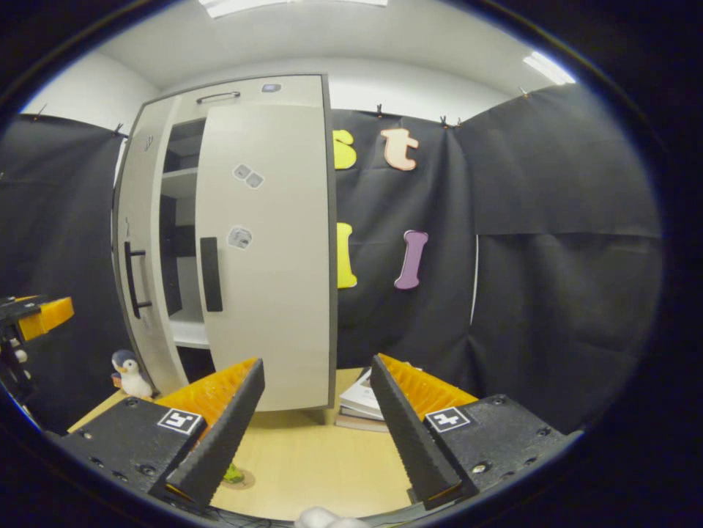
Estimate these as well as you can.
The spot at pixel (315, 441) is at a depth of 49.7 centimeters.
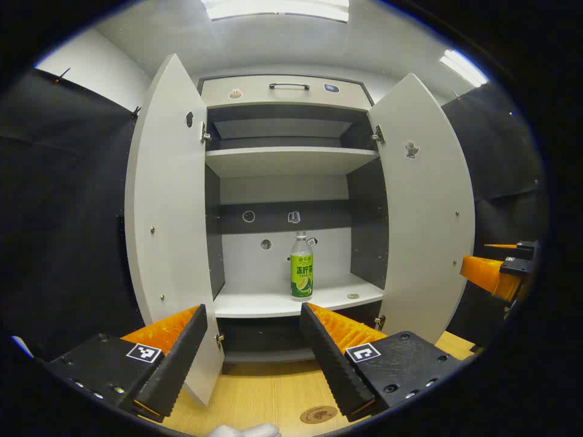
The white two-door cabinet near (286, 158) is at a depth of 51.5 centimeters.
